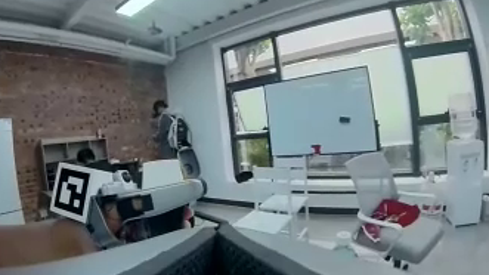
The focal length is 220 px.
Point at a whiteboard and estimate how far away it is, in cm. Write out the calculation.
Location: (327, 110)
Edges: (269, 121), (373, 108)
Size in pixels = √((373 - 269)² + (121 - 108)²) = 105 px
True size ≈ 114.6 cm
Distance from the camera = focal length · true size / size in pixels = 220 · 114.6 / 105 = 240.1 cm
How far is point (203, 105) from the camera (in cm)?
370.3
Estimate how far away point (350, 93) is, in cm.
210.0
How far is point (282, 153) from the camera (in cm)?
254.7
